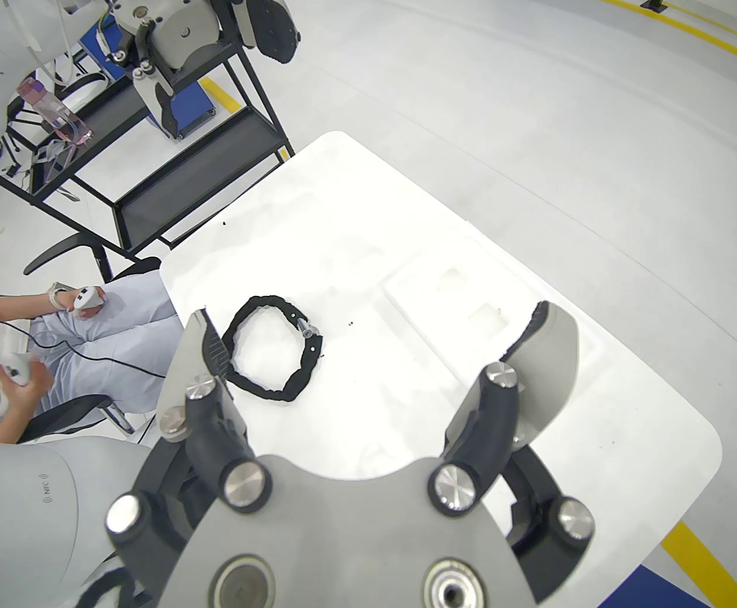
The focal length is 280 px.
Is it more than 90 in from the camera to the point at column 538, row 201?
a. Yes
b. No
b.
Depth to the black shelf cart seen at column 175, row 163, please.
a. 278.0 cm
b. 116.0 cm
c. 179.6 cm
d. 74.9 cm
b.
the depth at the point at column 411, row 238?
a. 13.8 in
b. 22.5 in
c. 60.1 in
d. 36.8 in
b.
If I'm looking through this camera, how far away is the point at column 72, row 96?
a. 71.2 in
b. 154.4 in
a.
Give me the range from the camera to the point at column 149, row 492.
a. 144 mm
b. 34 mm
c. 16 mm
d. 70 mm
d.
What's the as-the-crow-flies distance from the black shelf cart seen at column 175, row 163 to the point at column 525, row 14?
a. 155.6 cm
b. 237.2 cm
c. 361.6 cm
b.
